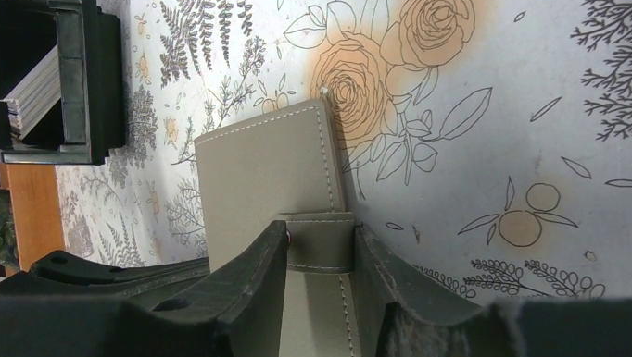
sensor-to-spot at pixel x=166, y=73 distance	26 cm
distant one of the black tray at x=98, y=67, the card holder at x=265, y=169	the black tray
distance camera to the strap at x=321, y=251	14 cm
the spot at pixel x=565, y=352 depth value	3 cm
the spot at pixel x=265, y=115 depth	17 cm
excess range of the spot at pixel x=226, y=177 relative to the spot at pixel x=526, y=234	7 cm
